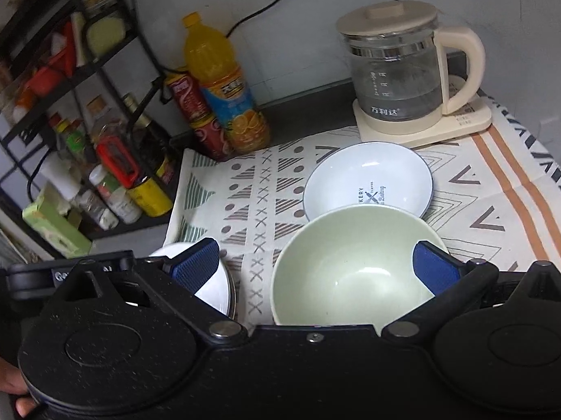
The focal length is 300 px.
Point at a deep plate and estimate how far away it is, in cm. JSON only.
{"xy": [367, 177], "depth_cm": 42.5}
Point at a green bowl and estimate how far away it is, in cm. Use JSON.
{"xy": [347, 266], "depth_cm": 29.5}
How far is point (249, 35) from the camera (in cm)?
49.2
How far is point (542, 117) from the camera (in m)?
0.654
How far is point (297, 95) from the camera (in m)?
0.574
